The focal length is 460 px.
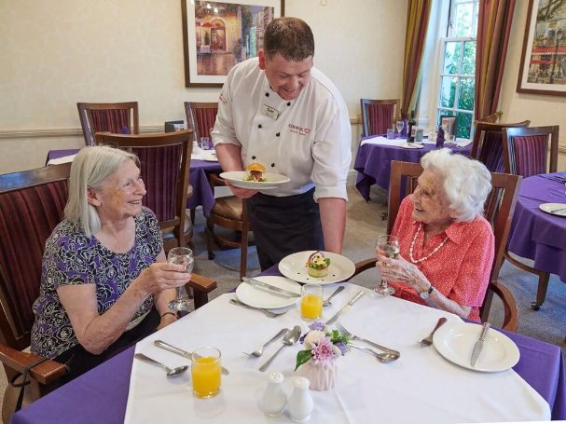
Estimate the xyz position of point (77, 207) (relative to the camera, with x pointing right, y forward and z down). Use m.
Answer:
(-0.63, 1.39, -0.01)

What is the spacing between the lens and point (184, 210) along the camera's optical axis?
266cm

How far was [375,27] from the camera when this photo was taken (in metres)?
5.46

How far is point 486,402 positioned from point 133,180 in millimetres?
1186

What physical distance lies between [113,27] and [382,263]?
382cm

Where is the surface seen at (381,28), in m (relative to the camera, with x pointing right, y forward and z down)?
(1.19, 5.50, -2.21)

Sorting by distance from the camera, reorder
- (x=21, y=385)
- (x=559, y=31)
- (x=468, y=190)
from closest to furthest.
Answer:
(x=21, y=385) → (x=468, y=190) → (x=559, y=31)

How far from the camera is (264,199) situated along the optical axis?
6.73 feet

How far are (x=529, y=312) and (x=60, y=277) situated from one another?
8.67ft

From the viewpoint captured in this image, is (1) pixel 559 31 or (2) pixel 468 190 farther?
(1) pixel 559 31

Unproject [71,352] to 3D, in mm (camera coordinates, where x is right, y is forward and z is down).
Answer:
(-654, 1413, 435)

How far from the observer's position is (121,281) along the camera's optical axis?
149cm

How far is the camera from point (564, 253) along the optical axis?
2004 mm

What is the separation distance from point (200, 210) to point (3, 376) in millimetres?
2696

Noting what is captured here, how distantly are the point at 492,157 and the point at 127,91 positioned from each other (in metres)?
3.31

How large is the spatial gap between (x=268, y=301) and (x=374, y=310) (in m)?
0.31

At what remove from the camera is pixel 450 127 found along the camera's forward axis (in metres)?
4.39

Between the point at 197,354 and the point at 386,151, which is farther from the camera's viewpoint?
the point at 386,151

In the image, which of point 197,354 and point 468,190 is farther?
point 468,190

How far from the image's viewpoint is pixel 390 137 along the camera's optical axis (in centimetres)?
462

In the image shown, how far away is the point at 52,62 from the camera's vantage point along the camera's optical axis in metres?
4.04

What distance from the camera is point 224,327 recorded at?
1219mm

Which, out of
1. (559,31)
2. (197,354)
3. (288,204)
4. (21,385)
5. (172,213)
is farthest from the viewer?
(559,31)
